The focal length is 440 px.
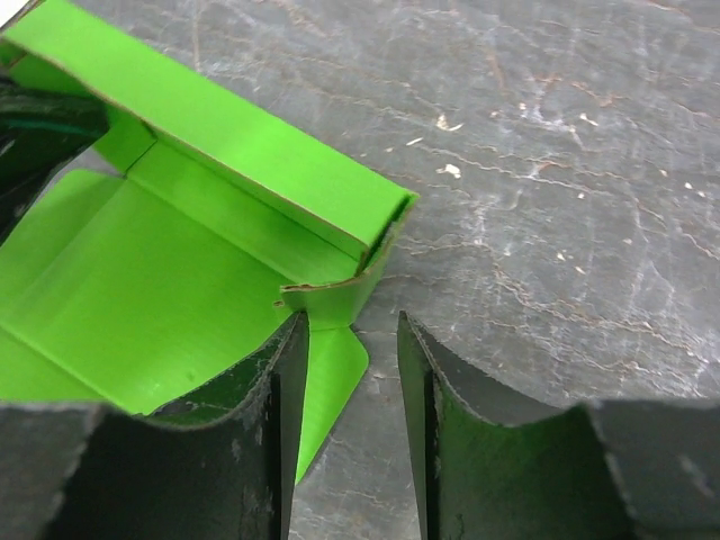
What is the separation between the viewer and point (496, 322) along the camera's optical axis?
0.195 meters

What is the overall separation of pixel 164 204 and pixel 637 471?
20.4 cm

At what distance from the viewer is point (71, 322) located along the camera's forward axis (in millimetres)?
185

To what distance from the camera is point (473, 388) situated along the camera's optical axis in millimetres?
85

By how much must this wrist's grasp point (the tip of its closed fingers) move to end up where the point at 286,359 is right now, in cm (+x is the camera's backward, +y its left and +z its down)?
(4.4, 1.5, 0.3)

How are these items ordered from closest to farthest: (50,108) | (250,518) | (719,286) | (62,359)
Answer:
1. (250,518)
2. (50,108)
3. (62,359)
4. (719,286)

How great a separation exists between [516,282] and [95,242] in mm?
189

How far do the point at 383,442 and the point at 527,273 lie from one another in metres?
0.098

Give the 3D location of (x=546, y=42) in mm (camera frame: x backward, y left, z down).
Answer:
(-227, -98, -119)

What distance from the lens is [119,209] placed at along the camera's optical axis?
0.197 metres

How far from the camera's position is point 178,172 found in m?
0.202

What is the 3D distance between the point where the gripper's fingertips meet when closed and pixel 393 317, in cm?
4.7

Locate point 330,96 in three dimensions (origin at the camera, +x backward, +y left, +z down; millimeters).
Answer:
(-214, 14, -85)

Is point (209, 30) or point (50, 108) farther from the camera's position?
point (209, 30)

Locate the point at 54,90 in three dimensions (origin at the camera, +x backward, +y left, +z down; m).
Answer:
(-0.144, 0.100, -0.060)

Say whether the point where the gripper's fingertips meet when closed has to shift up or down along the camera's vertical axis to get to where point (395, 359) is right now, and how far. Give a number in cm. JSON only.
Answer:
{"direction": "down", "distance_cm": 2.0}

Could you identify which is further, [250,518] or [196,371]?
[196,371]

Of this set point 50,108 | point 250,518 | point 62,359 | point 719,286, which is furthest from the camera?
point 719,286

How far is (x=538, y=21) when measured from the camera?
22.9cm

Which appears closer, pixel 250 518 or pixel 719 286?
pixel 250 518

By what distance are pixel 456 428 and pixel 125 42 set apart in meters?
0.136

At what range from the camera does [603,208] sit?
8.21 inches

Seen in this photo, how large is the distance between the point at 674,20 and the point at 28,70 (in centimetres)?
29.7

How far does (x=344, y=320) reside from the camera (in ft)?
0.591

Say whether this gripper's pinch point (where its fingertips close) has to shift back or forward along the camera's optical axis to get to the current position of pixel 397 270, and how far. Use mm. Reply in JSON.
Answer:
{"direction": "forward", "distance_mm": 48}

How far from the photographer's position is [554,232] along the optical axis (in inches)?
8.07
